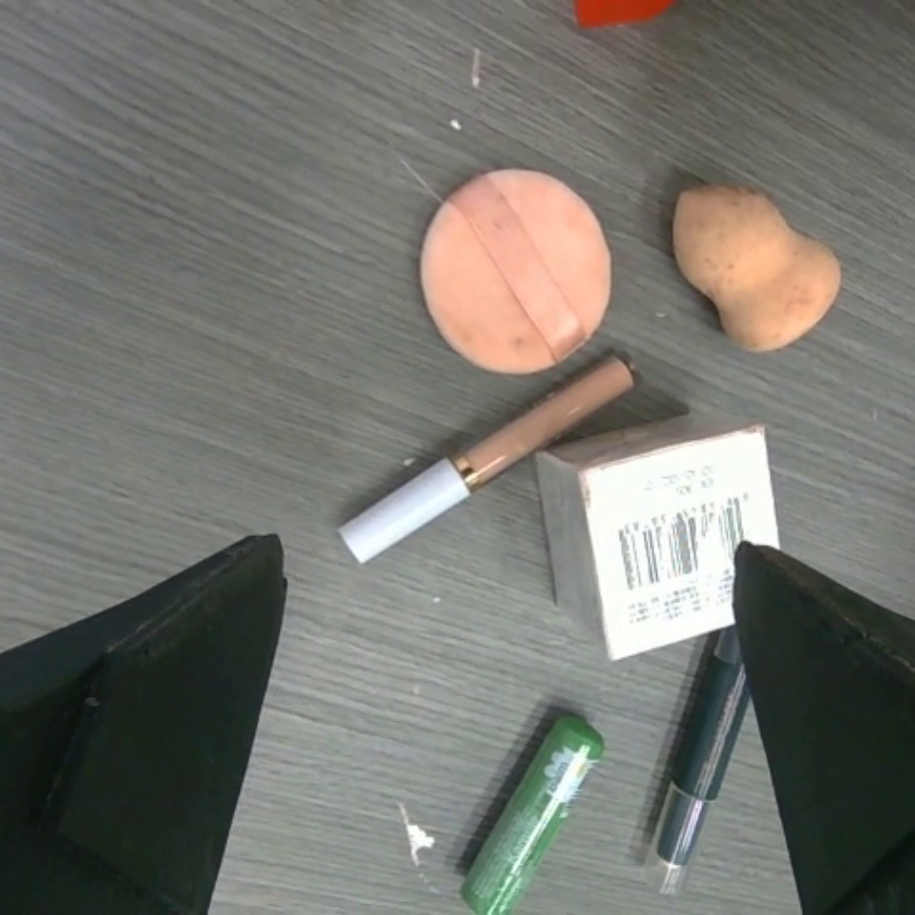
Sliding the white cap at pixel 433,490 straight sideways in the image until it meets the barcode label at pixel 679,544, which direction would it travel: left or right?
right
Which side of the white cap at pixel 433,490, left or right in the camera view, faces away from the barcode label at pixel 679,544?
left
